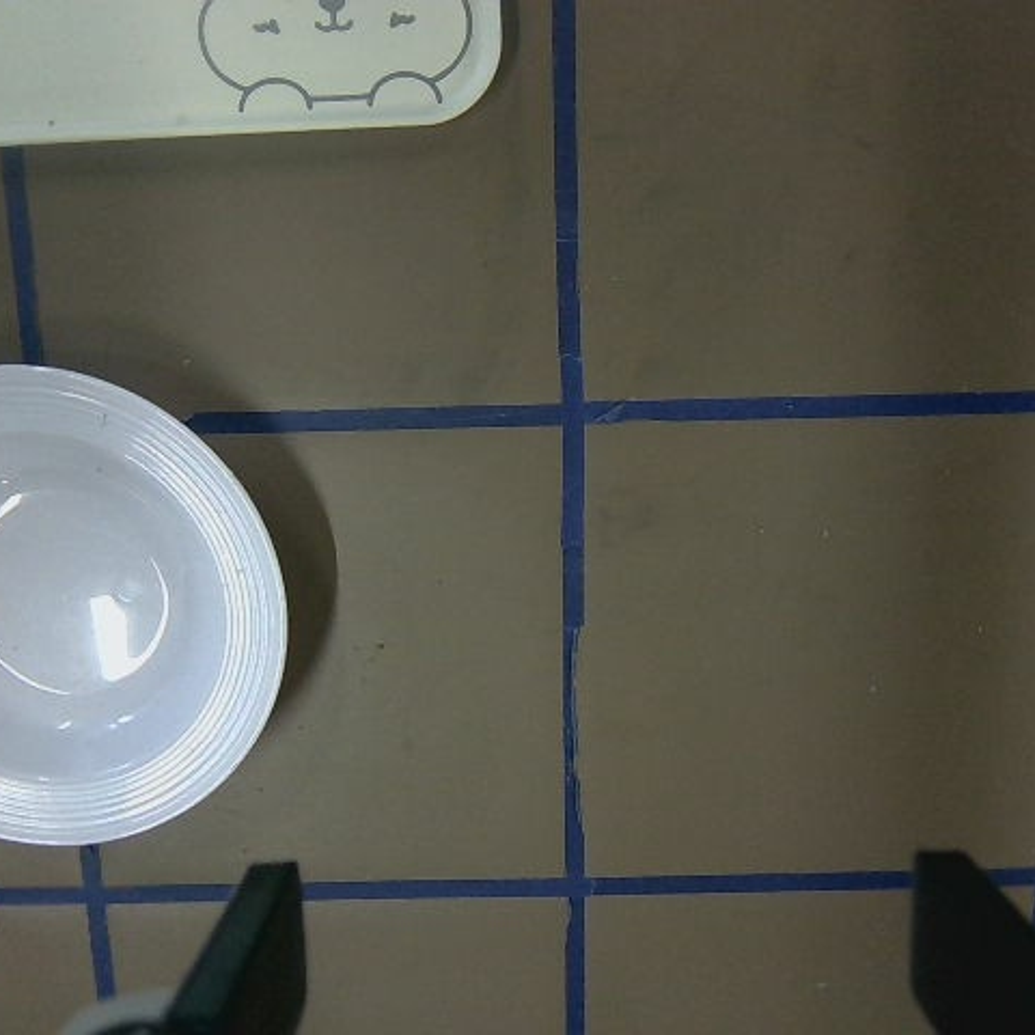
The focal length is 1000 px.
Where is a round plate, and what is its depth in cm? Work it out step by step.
Pixel: (46, 630)
Opposite edges: (59, 369), (59, 844)
Size in pixels = 844 - 369 = 475 px
Real size: about 22.3 cm
Depth = focal length * real size / size in pixels = 1000 * 22.3 / 475 = 46.9 cm
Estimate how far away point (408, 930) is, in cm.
51.7
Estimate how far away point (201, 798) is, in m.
0.504
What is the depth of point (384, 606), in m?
0.482
